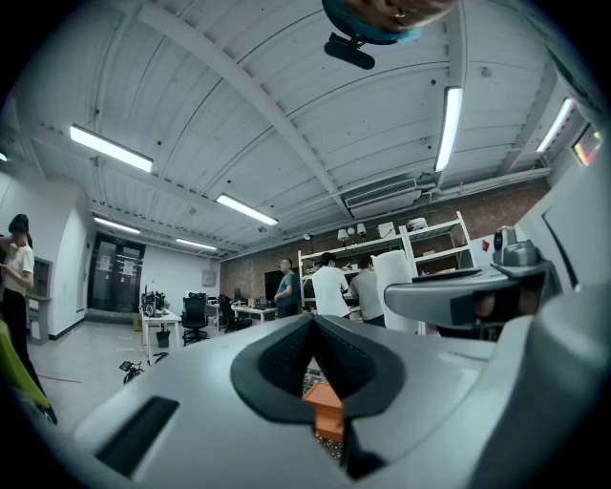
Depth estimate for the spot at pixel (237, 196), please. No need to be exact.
It's 2.3 m away.
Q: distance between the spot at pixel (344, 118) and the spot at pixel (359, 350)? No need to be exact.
Roughly 1.8 m.
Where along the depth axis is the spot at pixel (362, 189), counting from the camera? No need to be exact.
2.4 m, roughly.
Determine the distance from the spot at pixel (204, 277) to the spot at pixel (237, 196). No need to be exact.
About 3.9 m apart.
